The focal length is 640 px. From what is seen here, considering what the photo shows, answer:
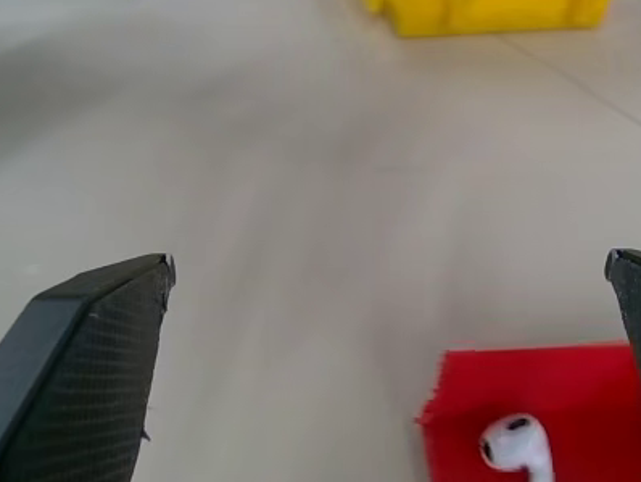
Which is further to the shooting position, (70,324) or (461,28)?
(461,28)

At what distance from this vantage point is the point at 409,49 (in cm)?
40.5

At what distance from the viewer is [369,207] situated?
0.951 ft

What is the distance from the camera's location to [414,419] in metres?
0.21

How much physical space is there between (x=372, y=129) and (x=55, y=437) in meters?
0.29

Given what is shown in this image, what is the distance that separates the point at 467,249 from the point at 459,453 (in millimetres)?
97

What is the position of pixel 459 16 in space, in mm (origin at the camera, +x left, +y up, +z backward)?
(-88, 142, -400)

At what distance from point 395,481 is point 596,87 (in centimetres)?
28.7

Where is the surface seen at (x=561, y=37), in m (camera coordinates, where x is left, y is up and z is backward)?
(-0.165, 0.139, -0.427)

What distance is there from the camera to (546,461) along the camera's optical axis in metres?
0.19

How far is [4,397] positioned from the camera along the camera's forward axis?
0.204ft

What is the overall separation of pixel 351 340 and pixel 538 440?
7.4cm

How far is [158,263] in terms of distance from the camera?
9.9cm

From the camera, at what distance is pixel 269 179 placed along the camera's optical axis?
302 mm

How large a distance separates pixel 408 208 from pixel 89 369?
0.23 metres

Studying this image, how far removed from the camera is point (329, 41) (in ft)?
1.35

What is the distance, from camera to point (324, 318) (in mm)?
243

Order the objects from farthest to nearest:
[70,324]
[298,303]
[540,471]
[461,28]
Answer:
[461,28] > [298,303] > [540,471] > [70,324]

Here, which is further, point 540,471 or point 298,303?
point 298,303

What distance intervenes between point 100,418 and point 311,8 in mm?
416

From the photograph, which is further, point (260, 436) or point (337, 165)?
point (337, 165)

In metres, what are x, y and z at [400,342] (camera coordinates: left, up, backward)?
(-0.029, -0.037, -0.234)

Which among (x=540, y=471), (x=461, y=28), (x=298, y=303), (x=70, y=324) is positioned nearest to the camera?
(x=70, y=324)
